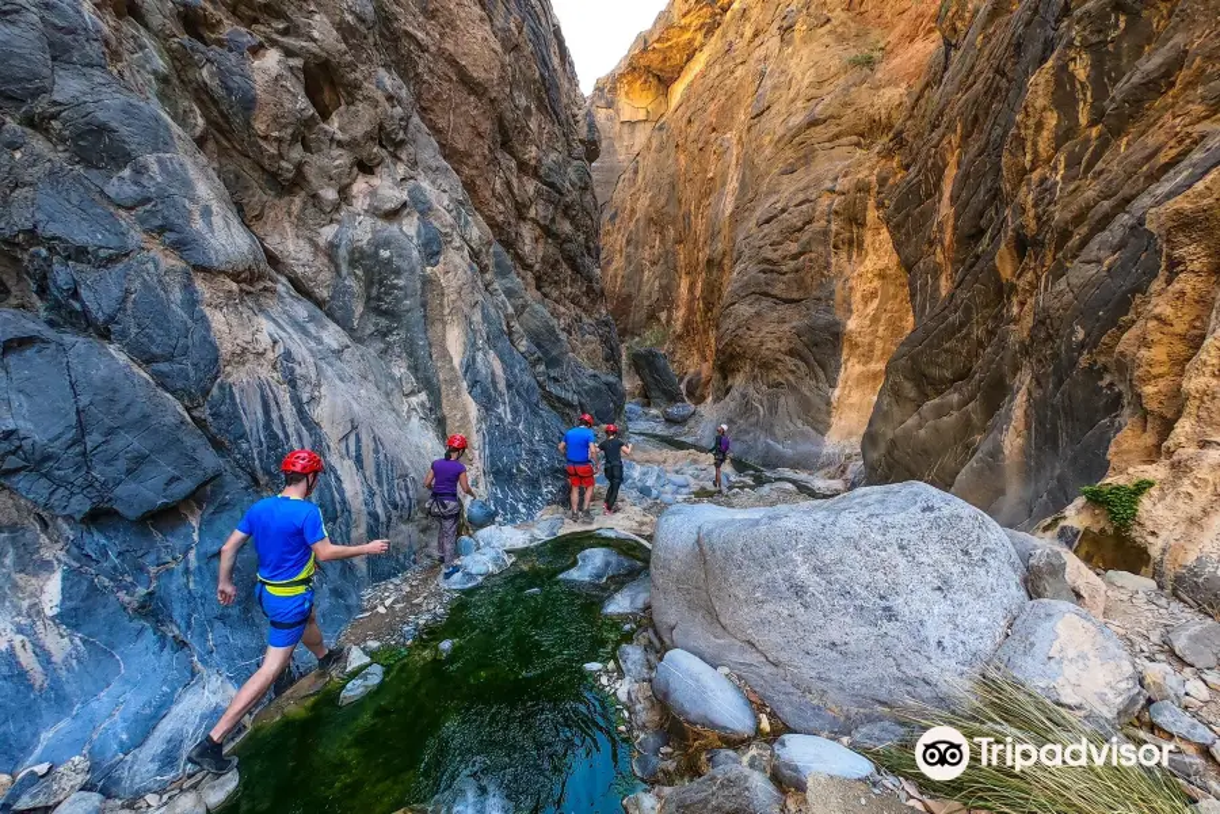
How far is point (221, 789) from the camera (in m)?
3.12
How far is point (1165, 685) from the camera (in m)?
2.51
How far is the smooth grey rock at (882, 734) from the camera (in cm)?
283.8
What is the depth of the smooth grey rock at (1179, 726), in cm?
229.9
